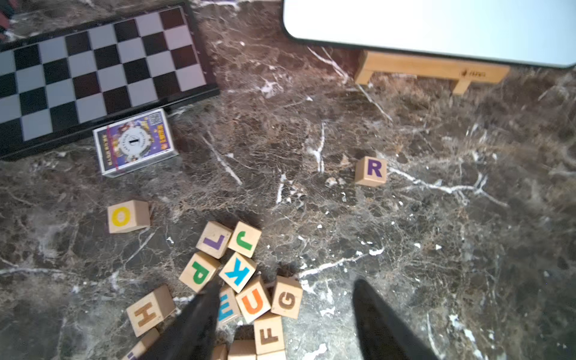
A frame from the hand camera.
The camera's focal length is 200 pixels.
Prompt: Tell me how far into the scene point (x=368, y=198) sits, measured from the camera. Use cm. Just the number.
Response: 27.9

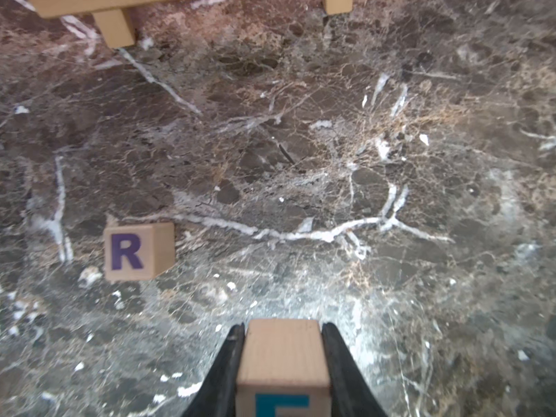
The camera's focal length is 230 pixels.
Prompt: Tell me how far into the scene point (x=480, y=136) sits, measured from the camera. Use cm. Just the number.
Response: 16.6

